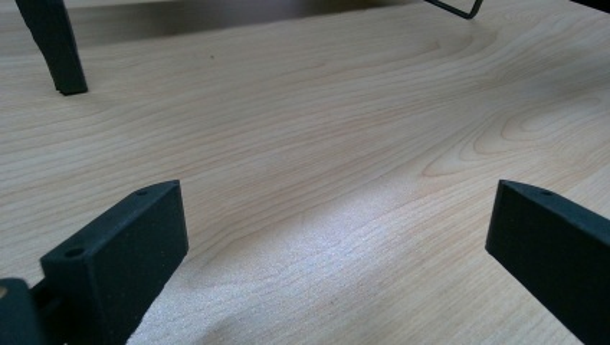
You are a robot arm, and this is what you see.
<question>Estimate depth: the spot at pixel (518, 151). Tell me briefly.</question>
<answer>It's 27.9 cm away.</answer>
<question>i need the depth for the spot at pixel (135, 268)
Tell me briefly.</question>
<answer>6.9 cm.</answer>
<question>depth from camera for the spot at pixel (374, 124)
Tell me briefly.</question>
<answer>Looks like 28.6 cm.</answer>
<question>Which has the lower depth value, the spot at pixel (325, 45) or the spot at pixel (193, 144)? Tell me briefly.</question>
<answer>The spot at pixel (193, 144) is closer.</answer>
